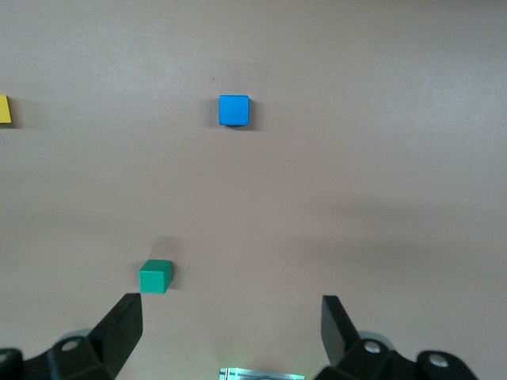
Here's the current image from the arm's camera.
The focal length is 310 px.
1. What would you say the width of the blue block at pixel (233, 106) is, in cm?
5.1 cm
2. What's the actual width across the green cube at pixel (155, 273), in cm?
6.1 cm
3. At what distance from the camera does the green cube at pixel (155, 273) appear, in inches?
23.2 in
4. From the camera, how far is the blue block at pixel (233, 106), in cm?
51.8 cm
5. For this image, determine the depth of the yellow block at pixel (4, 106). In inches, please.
22.0 in
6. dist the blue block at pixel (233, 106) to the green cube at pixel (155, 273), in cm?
34.8 cm
